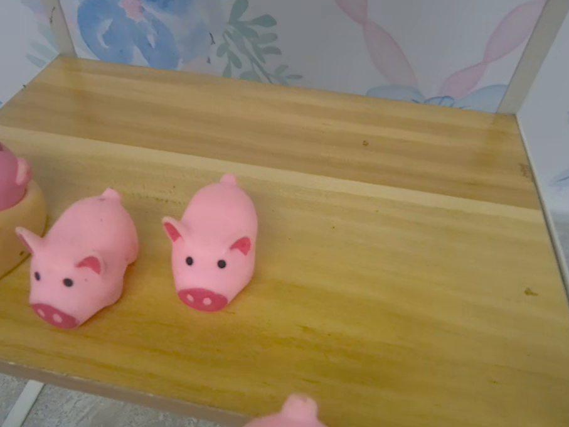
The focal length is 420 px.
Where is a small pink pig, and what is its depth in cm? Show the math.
Position in the image: (85, 251)
Opposite edges: (61, 217), (101, 308)
Size in the image = sqrt((101 - 61)**2 + (308 - 217)**2) = 99 px
Real size ~ 3.4 cm
Depth = focal length * real size / size in the image = 420 * 3.4 / 99 = 14.4 cm
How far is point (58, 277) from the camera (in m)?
0.141
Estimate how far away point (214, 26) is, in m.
0.399
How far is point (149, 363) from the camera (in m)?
0.147
